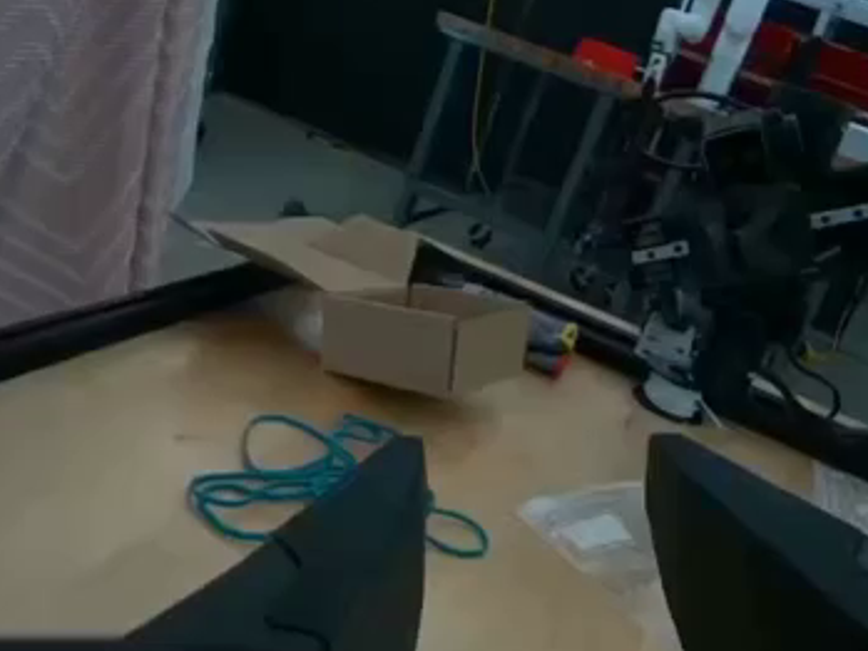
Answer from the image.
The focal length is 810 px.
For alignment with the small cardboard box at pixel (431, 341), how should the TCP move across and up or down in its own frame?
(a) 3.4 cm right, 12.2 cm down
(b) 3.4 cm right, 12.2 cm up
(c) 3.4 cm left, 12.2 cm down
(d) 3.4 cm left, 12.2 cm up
c
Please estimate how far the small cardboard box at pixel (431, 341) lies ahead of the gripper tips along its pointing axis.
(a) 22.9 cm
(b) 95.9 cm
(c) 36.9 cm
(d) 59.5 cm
c
